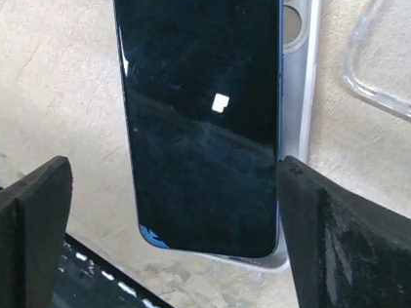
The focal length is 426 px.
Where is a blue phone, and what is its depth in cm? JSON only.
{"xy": [198, 91], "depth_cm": 18.4}
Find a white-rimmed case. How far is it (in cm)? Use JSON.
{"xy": [304, 8], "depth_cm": 17.7}
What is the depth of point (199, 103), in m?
0.19
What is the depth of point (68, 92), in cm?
23.8
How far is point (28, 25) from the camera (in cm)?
23.6
